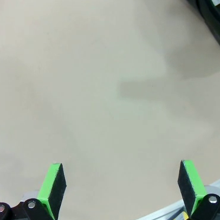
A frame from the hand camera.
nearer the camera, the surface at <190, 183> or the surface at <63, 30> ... the surface at <190, 183>
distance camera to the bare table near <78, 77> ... 33.8 cm
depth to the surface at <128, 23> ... 30.4 cm
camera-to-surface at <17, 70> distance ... 35.4 cm
